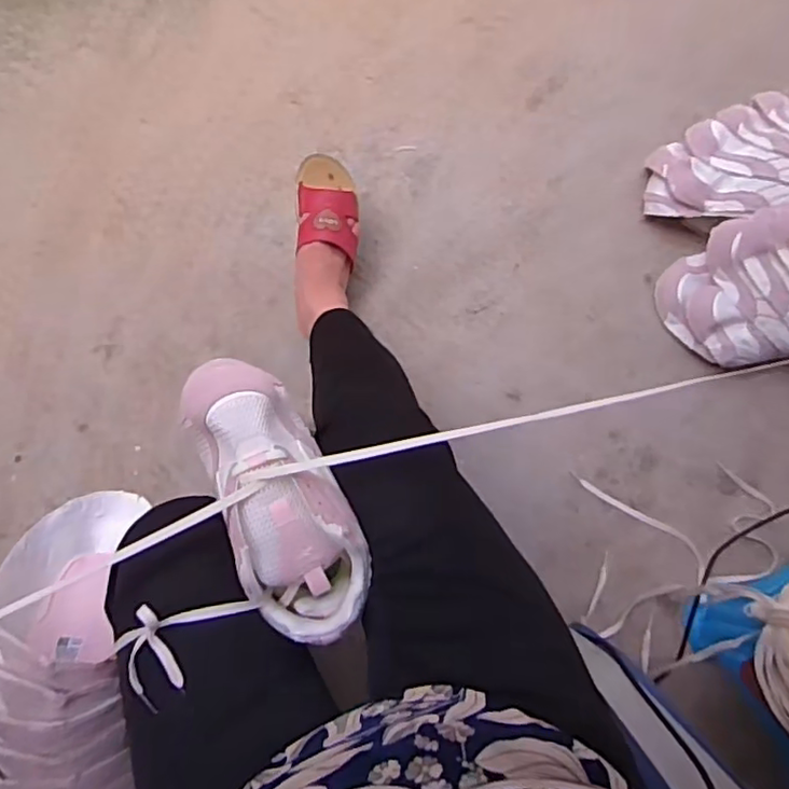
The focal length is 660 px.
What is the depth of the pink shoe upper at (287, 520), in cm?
54.9
